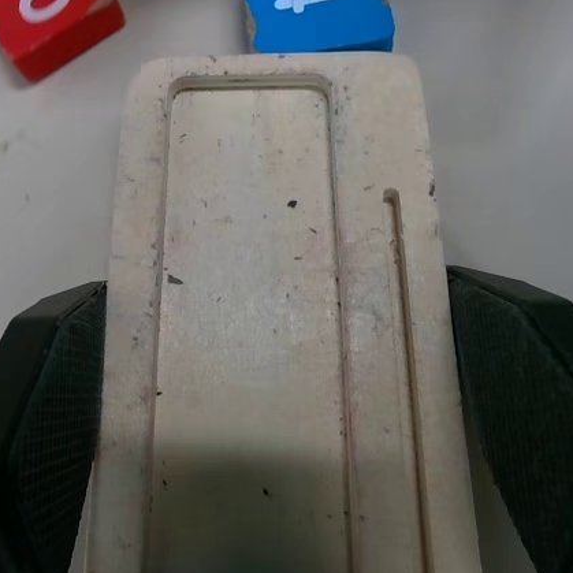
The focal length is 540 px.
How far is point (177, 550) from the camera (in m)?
0.082
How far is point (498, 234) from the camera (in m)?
0.098
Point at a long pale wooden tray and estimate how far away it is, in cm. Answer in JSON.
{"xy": [281, 450], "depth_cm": 8.5}
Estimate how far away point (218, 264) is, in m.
0.098
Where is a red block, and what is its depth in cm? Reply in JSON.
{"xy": [51, 8], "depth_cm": 13.6}
